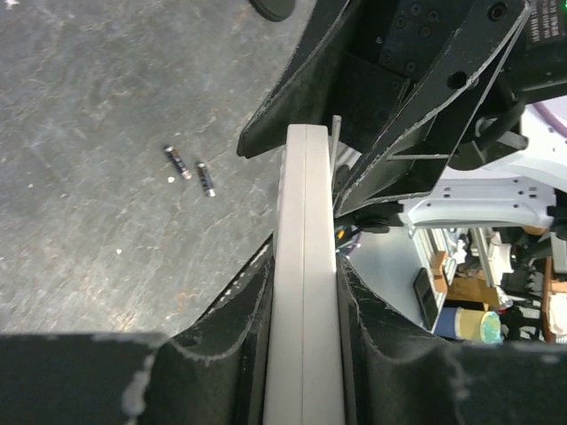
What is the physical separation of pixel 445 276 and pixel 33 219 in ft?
3.283

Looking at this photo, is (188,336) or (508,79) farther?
(508,79)

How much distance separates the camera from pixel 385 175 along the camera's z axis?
0.182 metres

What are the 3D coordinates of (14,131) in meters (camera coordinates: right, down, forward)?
(-0.226, -0.068, 0.336)

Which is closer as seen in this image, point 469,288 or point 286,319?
point 286,319

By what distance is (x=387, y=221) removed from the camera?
55.8 centimetres

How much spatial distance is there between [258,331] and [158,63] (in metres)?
0.426

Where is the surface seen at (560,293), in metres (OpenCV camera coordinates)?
(2.064, 0.606, 2.675)

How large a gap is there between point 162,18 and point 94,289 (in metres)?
0.309

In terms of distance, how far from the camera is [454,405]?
3.5 centimetres

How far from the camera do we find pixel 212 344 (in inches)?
2.67

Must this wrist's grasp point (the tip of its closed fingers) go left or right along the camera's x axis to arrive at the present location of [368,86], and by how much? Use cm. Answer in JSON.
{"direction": "right", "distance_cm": 4.0}

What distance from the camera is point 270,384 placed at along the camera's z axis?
0.091 m

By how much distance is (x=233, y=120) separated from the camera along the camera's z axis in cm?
52.1

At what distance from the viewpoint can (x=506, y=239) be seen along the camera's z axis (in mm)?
1398

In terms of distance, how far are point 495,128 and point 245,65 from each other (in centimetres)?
36.3

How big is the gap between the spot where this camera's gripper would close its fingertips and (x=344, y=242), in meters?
0.541

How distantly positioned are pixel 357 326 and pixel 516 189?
491mm

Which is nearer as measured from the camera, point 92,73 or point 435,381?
point 435,381

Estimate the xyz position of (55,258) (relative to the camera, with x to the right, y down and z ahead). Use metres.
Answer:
(-0.203, 0.042, 0.354)

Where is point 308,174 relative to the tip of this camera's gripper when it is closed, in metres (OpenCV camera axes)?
(0.001, -0.035, 0.002)

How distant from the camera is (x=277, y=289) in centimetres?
11.1

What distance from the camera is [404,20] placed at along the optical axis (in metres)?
0.193

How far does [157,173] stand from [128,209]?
5.2 cm

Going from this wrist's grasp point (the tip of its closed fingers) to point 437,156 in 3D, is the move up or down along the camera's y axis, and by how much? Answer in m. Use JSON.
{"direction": "up", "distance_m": 0.049}

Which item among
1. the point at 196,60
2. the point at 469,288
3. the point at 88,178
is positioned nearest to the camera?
the point at 88,178

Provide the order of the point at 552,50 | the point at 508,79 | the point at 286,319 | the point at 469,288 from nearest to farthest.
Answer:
1. the point at 286,319
2. the point at 552,50
3. the point at 508,79
4. the point at 469,288
